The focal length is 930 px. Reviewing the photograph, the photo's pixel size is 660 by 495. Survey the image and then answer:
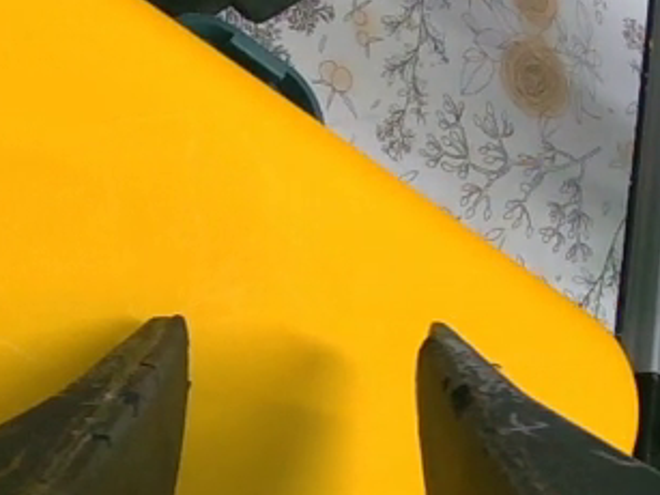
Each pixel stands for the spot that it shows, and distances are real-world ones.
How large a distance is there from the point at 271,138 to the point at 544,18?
0.993 ft

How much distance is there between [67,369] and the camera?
5.58 inches

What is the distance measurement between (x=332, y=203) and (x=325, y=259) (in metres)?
0.011

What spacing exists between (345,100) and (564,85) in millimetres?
122

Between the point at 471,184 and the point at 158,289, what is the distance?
26.0 centimetres

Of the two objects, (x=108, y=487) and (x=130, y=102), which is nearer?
(x=108, y=487)

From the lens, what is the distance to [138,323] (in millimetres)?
148

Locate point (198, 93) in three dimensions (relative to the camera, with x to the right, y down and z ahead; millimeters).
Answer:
(-23, -27, 162)

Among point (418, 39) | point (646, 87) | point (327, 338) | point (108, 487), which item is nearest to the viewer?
point (108, 487)

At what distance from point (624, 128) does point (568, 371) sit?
285 millimetres

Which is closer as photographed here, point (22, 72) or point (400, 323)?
point (22, 72)

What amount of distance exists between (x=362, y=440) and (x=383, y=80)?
241 mm

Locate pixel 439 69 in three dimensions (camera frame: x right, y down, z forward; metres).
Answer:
(0.047, -0.076, 0.397)

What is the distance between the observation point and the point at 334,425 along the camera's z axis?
0.162 metres

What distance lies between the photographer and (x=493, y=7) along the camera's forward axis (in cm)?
42.0

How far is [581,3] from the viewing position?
0.450m

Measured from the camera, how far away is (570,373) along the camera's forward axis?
19.2 cm

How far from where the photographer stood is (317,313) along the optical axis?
164mm

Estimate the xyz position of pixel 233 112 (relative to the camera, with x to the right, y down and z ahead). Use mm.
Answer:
(-17, -24, 164)

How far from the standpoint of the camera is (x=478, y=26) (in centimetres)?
41.3

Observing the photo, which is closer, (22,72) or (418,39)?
(22,72)

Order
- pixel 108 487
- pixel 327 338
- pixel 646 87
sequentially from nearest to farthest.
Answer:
pixel 108 487
pixel 327 338
pixel 646 87

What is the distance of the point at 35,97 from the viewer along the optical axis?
14.8 centimetres
